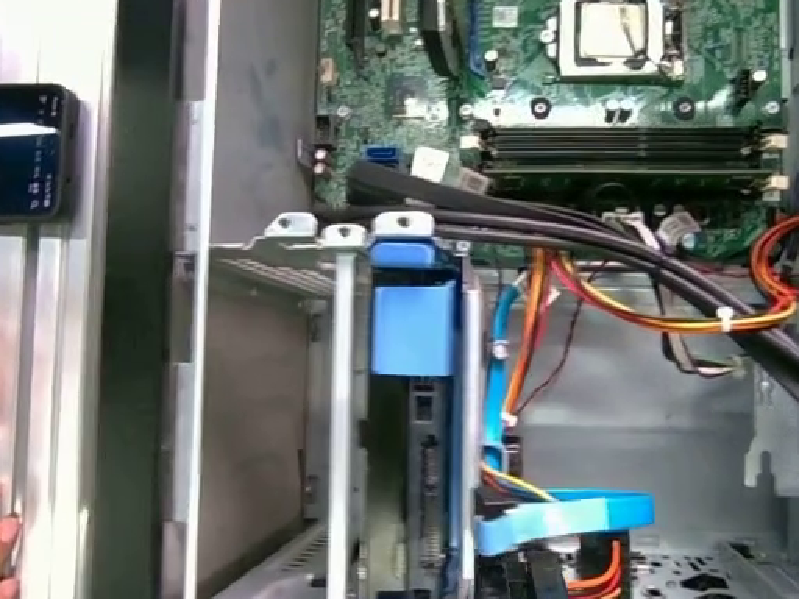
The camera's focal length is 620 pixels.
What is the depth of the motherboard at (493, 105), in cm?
32.6
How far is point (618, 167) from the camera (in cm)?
31.6
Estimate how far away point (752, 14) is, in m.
0.321
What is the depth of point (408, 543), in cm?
18.1
